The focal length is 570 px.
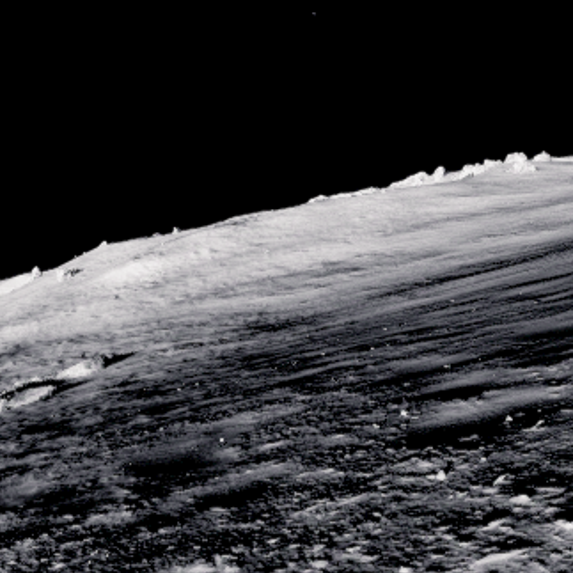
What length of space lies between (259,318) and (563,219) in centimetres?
2974

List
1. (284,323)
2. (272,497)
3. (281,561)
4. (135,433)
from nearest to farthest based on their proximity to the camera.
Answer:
(281,561) < (272,497) < (135,433) < (284,323)

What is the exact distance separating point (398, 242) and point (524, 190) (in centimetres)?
3194

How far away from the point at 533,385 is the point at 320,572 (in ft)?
8.15

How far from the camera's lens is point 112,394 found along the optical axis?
46.2 feet

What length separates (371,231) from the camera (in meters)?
64.2

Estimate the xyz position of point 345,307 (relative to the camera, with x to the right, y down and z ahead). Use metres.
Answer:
(2.66, 0.88, 26.56)

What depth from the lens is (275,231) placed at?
249 ft

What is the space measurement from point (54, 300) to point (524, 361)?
75.3m

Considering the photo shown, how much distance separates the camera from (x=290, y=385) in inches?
287

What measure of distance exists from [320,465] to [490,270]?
23.4m

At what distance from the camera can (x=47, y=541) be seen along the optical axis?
142 inches

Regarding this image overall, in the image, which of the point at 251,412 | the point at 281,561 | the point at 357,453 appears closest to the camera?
the point at 281,561

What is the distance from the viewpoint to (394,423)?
4187 mm

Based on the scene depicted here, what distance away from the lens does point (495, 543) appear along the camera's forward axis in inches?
86.7

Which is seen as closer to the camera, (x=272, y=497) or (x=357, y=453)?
(x=272, y=497)

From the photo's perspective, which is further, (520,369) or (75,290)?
(75,290)

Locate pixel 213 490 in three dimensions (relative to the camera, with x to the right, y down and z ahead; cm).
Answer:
(-47, 127, 375)

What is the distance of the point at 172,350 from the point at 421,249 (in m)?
28.4

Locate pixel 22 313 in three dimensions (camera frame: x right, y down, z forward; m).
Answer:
(-33.06, 3.11, 70.61)

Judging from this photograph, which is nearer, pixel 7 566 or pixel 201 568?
pixel 201 568

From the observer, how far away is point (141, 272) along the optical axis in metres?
70.2

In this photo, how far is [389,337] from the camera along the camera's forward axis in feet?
31.6
